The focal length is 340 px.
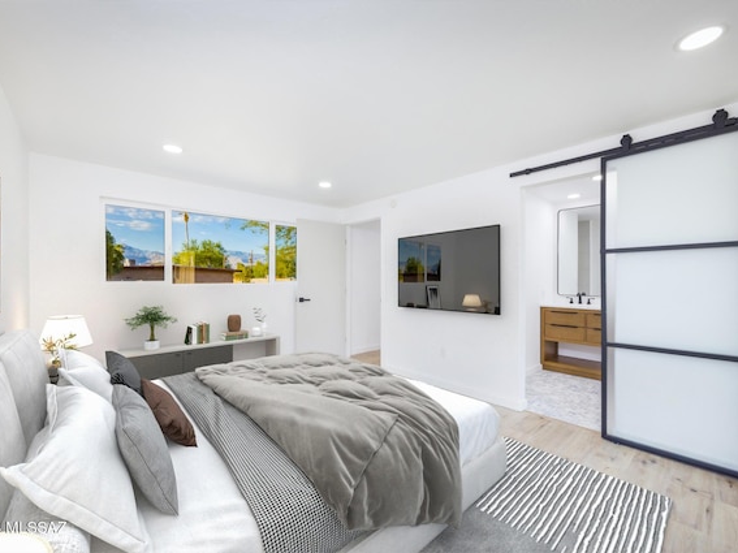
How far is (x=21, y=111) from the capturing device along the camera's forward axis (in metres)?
2.32

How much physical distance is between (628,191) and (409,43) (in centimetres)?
218

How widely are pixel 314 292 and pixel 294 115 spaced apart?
310 centimetres

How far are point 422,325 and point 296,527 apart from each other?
3.30 metres

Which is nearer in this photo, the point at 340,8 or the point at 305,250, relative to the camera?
the point at 340,8

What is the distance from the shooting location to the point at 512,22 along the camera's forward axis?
1515mm

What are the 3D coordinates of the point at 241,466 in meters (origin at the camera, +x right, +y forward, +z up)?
(-0.51, 1.34, -0.76)

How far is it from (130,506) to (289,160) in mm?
2910

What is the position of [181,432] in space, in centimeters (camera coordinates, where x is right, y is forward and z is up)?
(-83, 149, -69)

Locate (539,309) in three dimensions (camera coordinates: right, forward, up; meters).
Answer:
(2.47, 4.86, -0.47)

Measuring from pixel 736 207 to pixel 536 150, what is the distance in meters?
1.42

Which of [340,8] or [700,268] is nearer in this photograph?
[340,8]

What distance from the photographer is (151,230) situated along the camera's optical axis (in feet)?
12.6

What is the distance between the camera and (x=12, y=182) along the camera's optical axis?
2.35m

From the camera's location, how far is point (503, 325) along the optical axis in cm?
347

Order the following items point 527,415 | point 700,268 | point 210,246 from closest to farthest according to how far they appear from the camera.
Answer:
point 700,268, point 527,415, point 210,246

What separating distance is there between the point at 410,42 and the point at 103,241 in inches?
141

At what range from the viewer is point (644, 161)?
102 inches

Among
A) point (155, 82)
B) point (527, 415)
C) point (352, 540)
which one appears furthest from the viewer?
point (527, 415)

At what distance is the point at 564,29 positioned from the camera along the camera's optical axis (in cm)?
156

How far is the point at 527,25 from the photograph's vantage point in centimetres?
153

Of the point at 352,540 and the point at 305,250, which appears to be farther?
the point at 305,250

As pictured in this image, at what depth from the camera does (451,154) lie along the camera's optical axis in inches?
124
